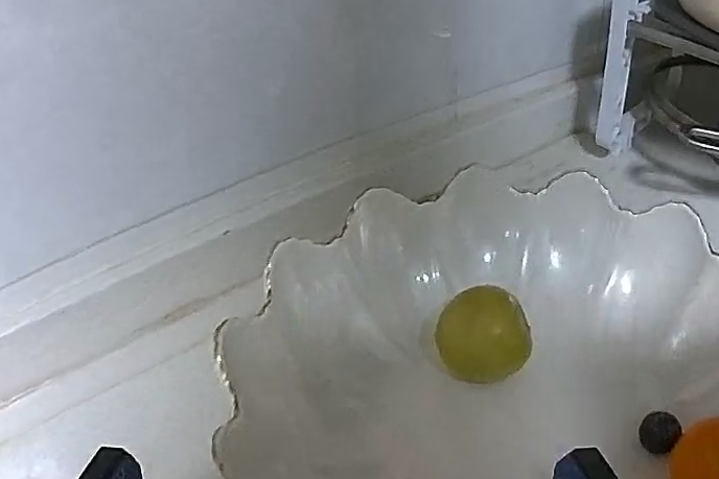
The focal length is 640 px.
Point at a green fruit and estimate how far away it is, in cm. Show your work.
Pixel: (485, 342)
Endpoints: (462, 292), (501, 379)
Size in pixels = sqrt((501 - 462)^2 + (379 - 292)^2) = 95 px
Physical size: about 4.6 cm
Depth = focal length * physical size / size in pixels = 640 * 4.6 / 95 = 31.0 cm
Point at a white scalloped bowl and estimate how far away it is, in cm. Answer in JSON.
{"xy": [345, 404], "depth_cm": 30.6}
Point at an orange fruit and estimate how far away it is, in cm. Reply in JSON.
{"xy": [717, 464], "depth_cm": 23.1}
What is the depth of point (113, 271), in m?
0.352
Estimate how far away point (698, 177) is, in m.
0.477
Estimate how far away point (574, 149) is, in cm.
51.4
